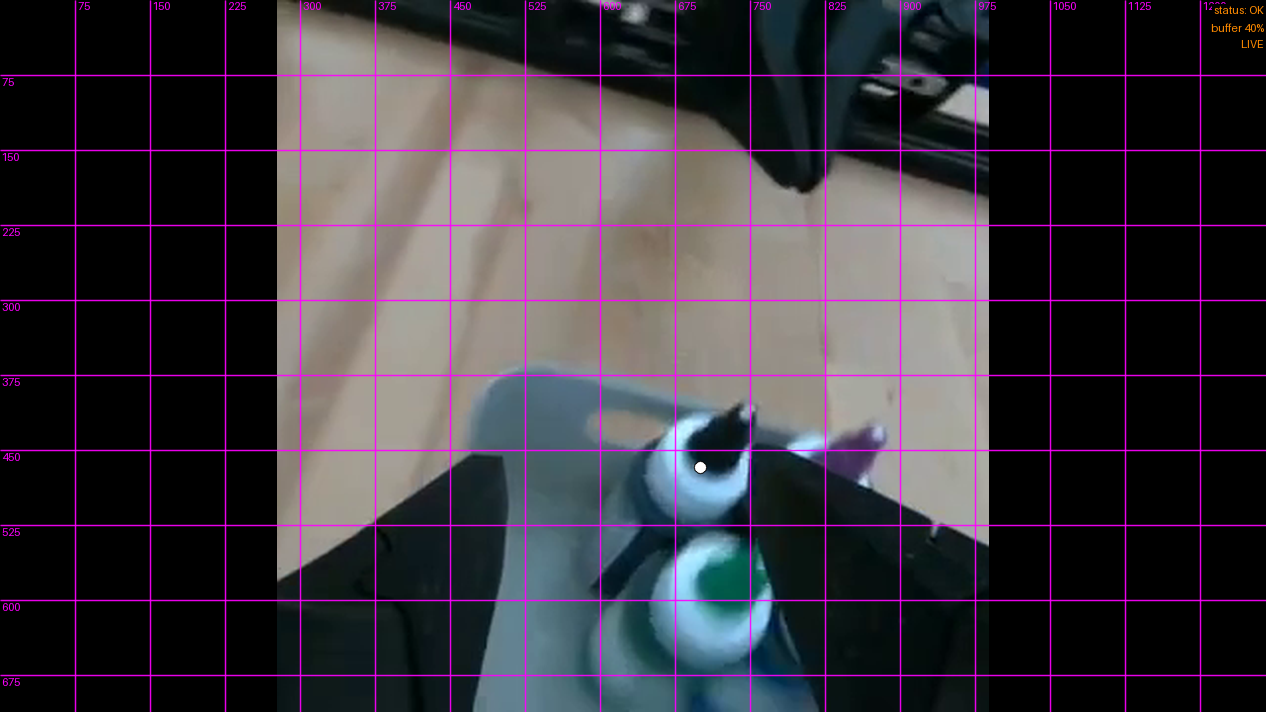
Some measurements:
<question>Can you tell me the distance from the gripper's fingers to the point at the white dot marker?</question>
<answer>2.9 inches</answer>
